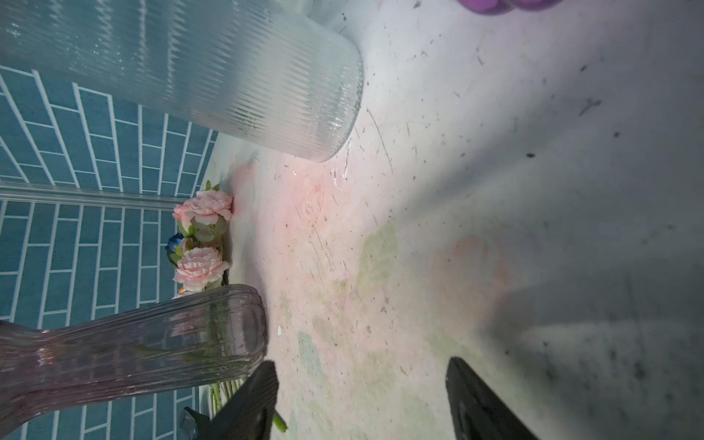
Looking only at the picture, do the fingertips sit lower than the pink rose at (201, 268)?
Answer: yes
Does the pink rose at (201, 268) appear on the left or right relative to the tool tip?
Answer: left
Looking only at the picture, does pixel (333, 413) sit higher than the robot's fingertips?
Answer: no
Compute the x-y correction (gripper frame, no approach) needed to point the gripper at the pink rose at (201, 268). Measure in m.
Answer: 0.243 m left / 0.140 m down
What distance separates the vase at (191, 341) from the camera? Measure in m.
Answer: approx. 0.263 m
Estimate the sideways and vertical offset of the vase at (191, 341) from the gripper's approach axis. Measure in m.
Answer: 0.175 m left / 0.131 m down
